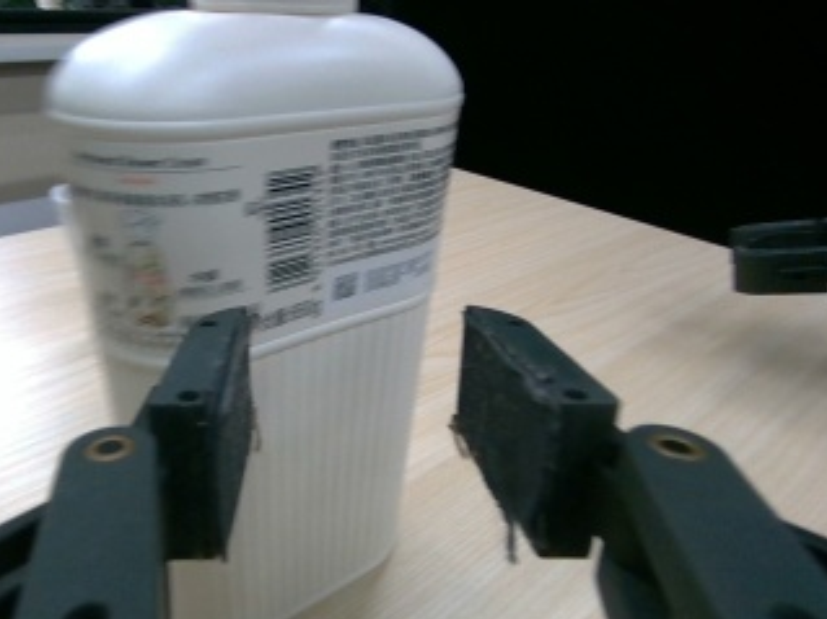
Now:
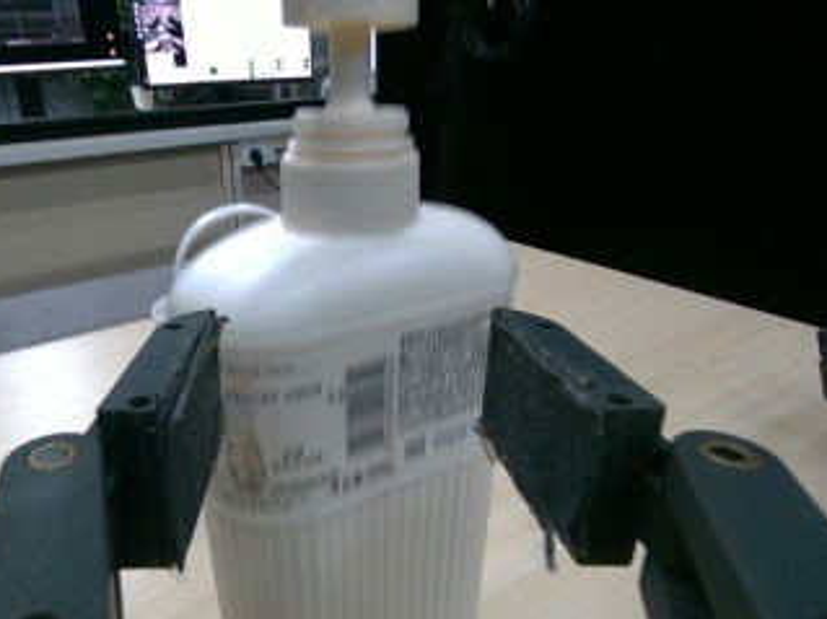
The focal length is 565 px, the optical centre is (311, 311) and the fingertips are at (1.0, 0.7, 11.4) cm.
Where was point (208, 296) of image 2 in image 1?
[98, 81]
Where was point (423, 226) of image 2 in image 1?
[358, 20]
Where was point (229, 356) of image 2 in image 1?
[126, 149]
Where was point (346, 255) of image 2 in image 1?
[269, 34]
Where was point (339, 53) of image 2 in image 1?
out of view
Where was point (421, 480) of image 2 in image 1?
[351, 328]
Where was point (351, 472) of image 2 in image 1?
[271, 308]
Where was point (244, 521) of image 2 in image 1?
[146, 364]
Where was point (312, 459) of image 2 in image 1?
[226, 286]
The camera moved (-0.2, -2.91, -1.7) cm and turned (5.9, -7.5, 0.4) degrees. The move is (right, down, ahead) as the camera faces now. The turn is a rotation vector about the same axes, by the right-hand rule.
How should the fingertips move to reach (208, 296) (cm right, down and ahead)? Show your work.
Match in image 1: (98, 81)
Lens distortion: small
With the camera's turn undone = (98, 81) rotated by (-5.9, 7.5, -0.4) degrees = (183, 155)
Disparity in y = 155 − 296 = -141 px
Pixels from centre = 155 − 311 = -156 px
Depth = (focal length × move down − pixels from centre × move ahead) ÷ disparity = (565 × (-2.91) − (-156) × (-1.7)) ÷ (-141) = (-1644.15 − 265.2) ÷ (-141) = -1909.35 ÷ (-141) = 13.5 cm
Right of the camera = (x − centre x) × depth ÷ focal length = (208 − 311) × 13.5 ÷ 565 = -2.5 cm
Down from the camera = (y − centre y) × depth ÷ focal length = (296 − 311) × 13.5 ÷ 565 = -0.4 cm
Offset = (right, down, depth) − fingertips = (-2.5, -0.4, 13.5) − (1.0, 0.7, 11.4) = (-3.5, -1.1, 2.1) cm
Is that point where the fingertips would close? no
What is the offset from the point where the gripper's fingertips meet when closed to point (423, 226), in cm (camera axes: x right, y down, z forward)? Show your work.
Match in image 1: (358, 20)
Lens distortion: small
With the camera's turn undone = (358, 20) rotated by (-5.9, 7.5, -0.4) degrees = (428, 85)
Disparity in y = 85 − 226 = -141 px
Pixels from centre = 85 − 311 = -226 px
Depth = (focal length × move down − pixels from centre × move ahead) ÷ disparity = (565 × (-2.91) − (-226) × (-1.7)) ÷ (-141) = (-1644.15 − 384.2) ÷ (-141) = -2028.35 ÷ (-141) = 14.4 cm
Right of the camera = (x − centre x) × depth ÷ focal length = (423 − 311) × 14.4 ÷ 565 = 2.9 cm
Down from the camera = (y − centre y) × depth ÷ focal length = (226 − 311) × 14.4 ÷ 565 = -2.2 cm
Offset = (right, down, depth) − fingertips = (2.9, -2.2, 14.4) − (1.0, 0.7, 11.4) = (1.9, -2.9, 3.0) cm
Is that point where the fingertips would close? no
